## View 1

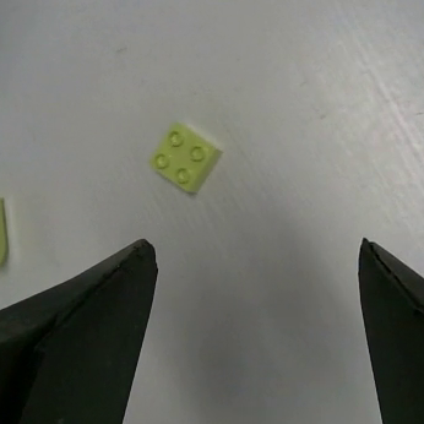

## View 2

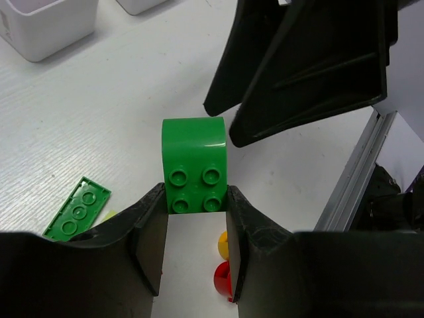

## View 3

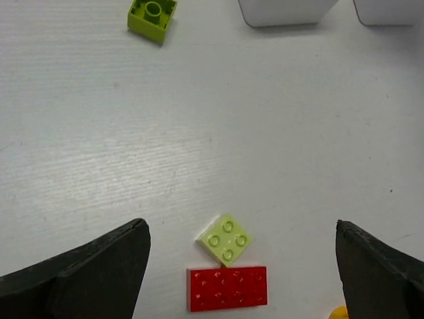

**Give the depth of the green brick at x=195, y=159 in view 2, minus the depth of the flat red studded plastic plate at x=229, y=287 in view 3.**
-144 mm

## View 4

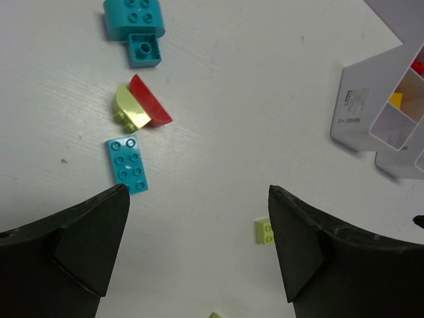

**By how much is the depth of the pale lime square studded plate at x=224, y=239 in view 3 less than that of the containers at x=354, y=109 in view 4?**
156 mm

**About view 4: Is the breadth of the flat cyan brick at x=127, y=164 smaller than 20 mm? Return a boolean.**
false

